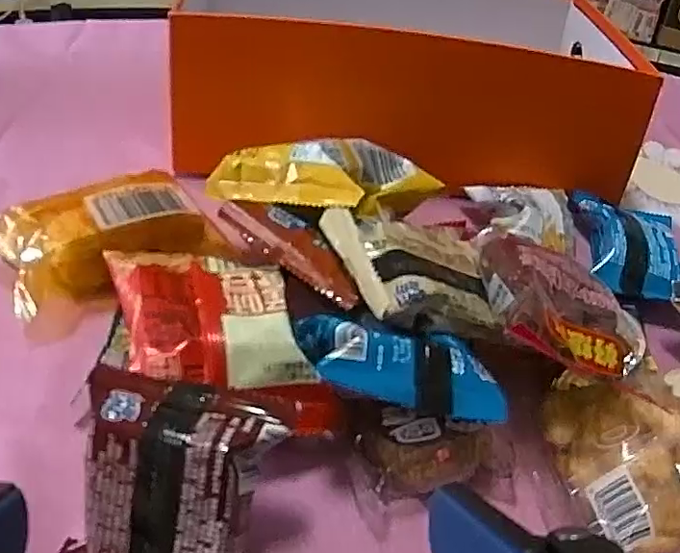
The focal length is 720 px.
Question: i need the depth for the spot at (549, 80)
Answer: 38.2 cm.

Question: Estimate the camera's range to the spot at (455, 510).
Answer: 12.6 cm.

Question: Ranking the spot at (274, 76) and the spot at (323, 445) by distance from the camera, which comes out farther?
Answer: The spot at (274, 76).

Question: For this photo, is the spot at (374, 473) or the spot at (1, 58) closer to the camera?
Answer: The spot at (374, 473).

